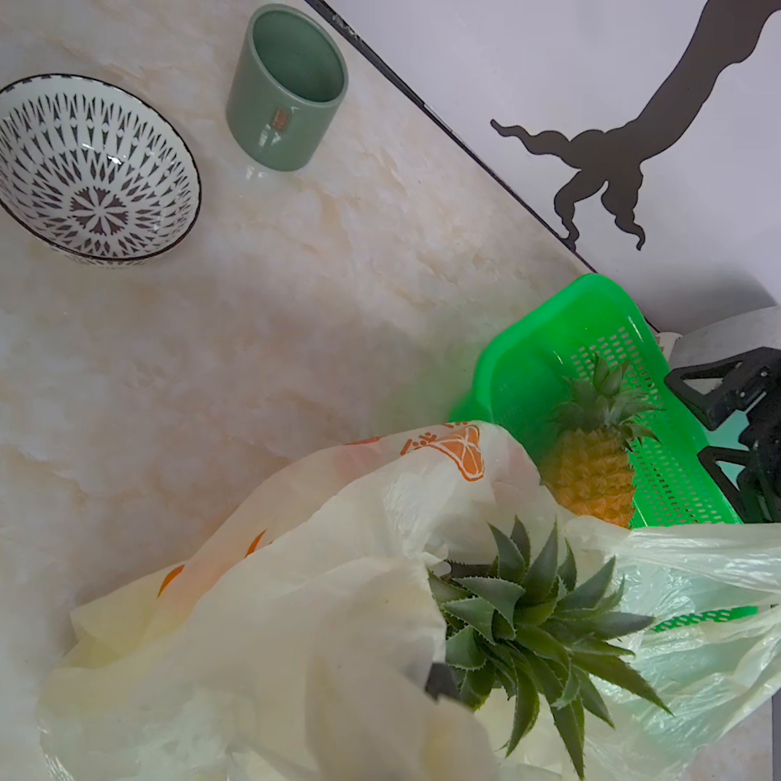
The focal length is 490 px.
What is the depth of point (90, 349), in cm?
32.4
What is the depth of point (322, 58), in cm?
39.6
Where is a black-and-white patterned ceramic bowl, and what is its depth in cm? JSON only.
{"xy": [90, 167], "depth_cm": 32.9}
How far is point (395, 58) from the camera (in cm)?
54.6
